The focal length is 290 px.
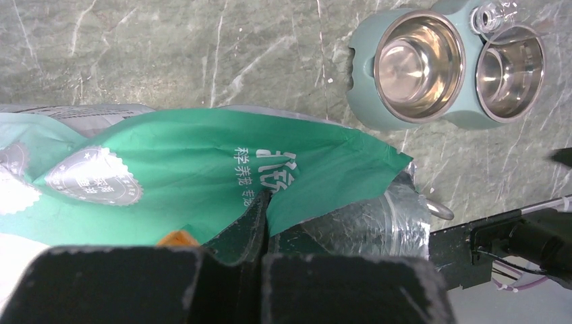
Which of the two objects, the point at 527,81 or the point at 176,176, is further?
the point at 527,81

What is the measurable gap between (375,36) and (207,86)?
208mm

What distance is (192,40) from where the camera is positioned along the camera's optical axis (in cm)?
32.6

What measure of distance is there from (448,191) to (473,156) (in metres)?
0.07

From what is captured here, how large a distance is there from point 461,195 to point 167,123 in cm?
48.9

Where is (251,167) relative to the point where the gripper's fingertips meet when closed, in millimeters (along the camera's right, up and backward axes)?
(-12, 16, -6)

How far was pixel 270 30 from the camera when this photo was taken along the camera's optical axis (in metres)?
0.35

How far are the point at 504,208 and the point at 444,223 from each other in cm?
13.6

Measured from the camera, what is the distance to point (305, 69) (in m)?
0.37

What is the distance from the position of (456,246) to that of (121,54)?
22.39 inches

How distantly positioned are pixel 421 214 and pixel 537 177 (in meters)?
0.58

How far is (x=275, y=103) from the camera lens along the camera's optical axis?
366 millimetres

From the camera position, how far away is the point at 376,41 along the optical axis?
1.116ft

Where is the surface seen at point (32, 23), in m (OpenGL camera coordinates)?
(-0.248, 0.137, -0.283)

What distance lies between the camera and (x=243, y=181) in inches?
6.29

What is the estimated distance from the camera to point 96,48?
0.989 ft

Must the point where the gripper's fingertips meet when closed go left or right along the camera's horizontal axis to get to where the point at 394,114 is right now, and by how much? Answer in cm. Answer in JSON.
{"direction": "right", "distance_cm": 14.0}

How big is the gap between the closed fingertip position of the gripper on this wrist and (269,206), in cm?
2.9

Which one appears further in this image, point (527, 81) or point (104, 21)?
point (527, 81)

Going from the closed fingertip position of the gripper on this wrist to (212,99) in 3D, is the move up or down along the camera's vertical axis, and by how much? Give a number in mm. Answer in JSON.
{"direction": "up", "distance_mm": 93}

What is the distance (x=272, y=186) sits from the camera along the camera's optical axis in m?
0.15

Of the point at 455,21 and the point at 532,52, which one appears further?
the point at 532,52

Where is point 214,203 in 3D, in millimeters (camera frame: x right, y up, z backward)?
(-41, -23, -169)

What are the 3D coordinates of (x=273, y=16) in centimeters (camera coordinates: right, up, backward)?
(-1.4, 17.6, -34.7)

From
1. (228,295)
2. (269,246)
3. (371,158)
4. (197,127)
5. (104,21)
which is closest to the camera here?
(228,295)

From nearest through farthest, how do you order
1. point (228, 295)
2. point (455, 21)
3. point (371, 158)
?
point (228, 295)
point (371, 158)
point (455, 21)

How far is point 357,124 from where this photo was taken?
405mm
